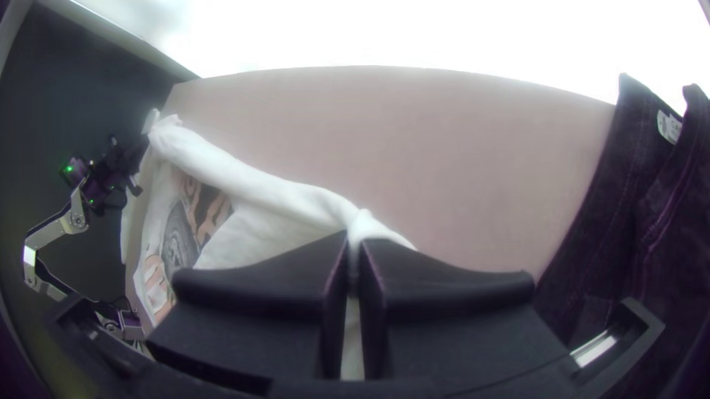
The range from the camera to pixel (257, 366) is 2.6 centimeters.
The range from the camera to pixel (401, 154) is 15.7 centimeters.
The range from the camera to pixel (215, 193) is 25.8 centimeters.
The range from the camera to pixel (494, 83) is 13.5 centimeters.
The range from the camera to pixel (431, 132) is 15.0 centimeters.
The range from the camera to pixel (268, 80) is 26.4 centimeters.
